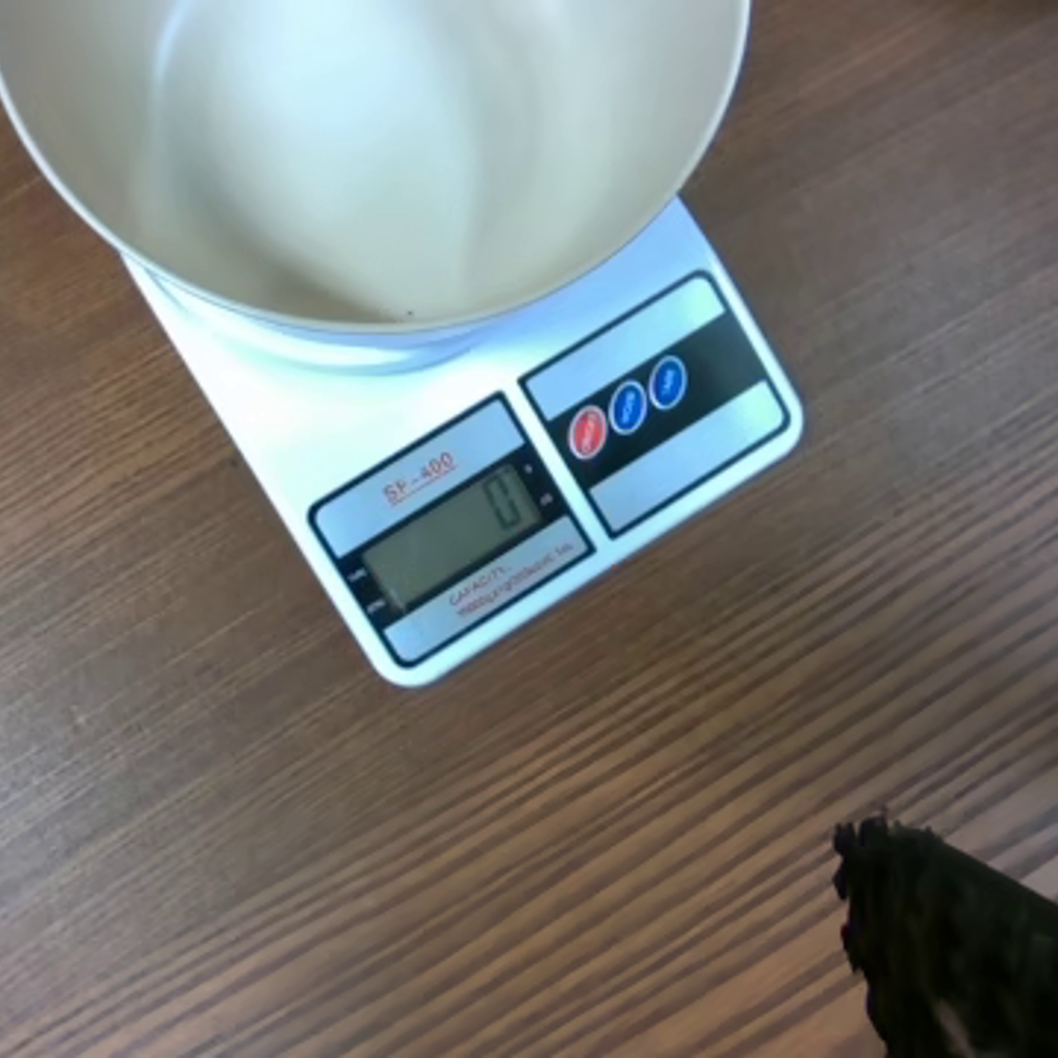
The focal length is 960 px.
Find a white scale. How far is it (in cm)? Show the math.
Pixel: (471, 474)
Edges: (263, 484), (691, 220)
Size in the image = sqrt((691 - 263)^2 + (484 - 220)^2) = 503 px
Real size: about 15.0 cm
Distance = focal length * real size / size in the image = 960 * 15.0 / 503 = 28.6 cm
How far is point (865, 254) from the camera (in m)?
0.31
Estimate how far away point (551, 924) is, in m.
0.29
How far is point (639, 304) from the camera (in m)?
0.28
